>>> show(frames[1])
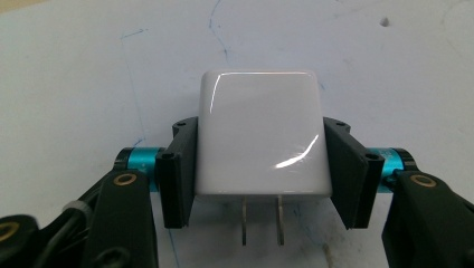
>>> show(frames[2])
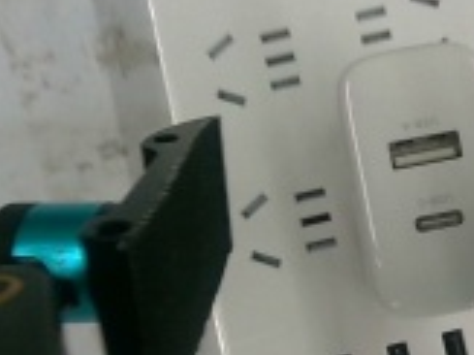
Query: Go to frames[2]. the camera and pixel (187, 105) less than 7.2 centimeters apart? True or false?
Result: False.
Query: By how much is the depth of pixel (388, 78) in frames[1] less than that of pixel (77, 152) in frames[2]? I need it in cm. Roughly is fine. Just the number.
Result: 8
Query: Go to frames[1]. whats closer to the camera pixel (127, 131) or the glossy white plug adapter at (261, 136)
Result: glossy white plug adapter at (261, 136)
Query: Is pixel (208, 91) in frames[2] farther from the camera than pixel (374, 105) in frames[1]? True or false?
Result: True.
